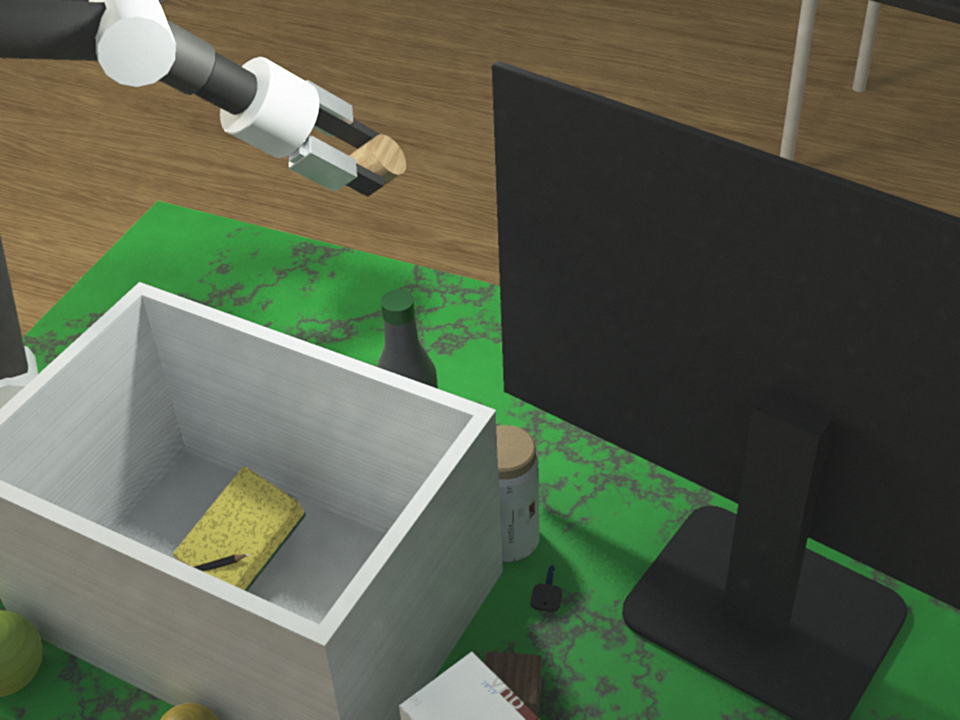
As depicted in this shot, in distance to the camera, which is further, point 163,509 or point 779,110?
point 779,110

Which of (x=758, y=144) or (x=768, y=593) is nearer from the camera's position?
(x=768, y=593)

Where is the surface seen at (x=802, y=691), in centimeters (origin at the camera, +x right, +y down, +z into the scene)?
(27.8, 28.6, 112.2)

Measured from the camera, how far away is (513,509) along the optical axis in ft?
3.899

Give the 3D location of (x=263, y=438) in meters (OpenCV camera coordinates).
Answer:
(-0.211, 0.077, 1.272)

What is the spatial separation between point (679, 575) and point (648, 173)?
0.432 m

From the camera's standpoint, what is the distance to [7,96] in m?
3.040

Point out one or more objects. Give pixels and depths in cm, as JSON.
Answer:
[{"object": "monitor", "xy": [741, 376], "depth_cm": 102.1}]

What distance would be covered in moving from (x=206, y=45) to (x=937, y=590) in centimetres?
76.1

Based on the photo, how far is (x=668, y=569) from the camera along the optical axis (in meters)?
1.221

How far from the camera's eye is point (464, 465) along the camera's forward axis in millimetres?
1063

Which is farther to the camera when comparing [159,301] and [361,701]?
[159,301]

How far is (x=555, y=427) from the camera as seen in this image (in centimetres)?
137.3

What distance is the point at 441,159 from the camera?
2.787m

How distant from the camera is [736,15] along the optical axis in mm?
3181

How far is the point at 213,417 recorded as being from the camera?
129.3 cm

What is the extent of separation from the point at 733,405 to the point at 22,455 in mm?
611

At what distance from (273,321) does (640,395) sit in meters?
0.557
